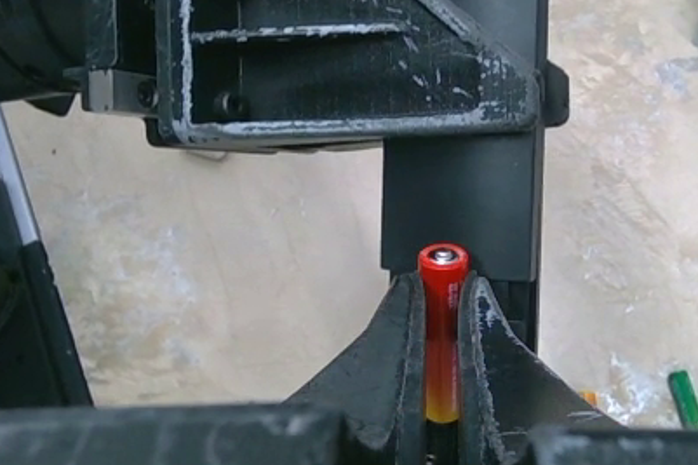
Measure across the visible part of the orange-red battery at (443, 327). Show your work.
Real size ~ 3.7 cm
Opposite edges: (443, 244), (443, 422)
Apparent size = 422 - 244 = 178 px
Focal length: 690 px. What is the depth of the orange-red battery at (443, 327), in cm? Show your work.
Distance from the camera = focal length * real size / apparent size = 690 * 3.7 / 178 = 14.3 cm
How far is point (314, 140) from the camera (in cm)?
15.6
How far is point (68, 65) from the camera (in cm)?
19.6
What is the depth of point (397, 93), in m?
0.153
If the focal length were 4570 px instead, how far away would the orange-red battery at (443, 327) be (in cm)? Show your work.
Distance from the camera = focal length * real size / apparent size = 4570 * 3.7 / 178 = 95.0 cm
